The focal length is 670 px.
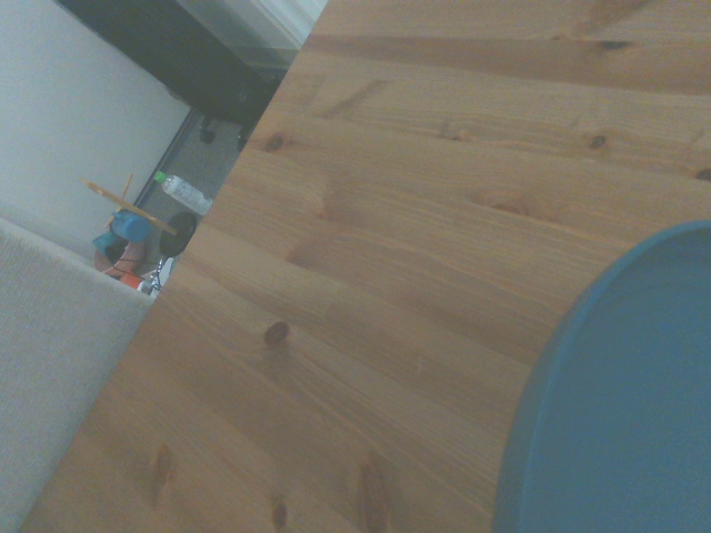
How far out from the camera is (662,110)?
0.420 meters

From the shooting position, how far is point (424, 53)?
58.1 cm

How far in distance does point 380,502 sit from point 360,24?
1.489ft

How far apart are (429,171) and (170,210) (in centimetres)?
177.4

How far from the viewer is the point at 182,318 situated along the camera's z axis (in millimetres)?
632

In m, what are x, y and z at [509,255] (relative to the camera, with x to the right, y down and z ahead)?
(0.103, -0.012, 0.442)

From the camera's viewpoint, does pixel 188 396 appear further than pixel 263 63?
No

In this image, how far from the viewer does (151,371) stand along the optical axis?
2.056 feet

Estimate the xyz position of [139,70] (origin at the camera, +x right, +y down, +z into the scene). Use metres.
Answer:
(-0.676, -0.650, 2.153)

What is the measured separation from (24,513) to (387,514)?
419 millimetres

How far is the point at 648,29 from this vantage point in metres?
0.453

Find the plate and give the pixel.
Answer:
(622, 399)

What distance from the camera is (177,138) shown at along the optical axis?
90.78 inches

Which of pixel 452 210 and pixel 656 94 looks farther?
pixel 452 210

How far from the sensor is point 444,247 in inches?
18.81

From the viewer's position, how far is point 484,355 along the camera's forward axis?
42.2cm

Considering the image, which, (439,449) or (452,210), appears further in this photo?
(452,210)

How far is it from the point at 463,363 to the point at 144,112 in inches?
79.46
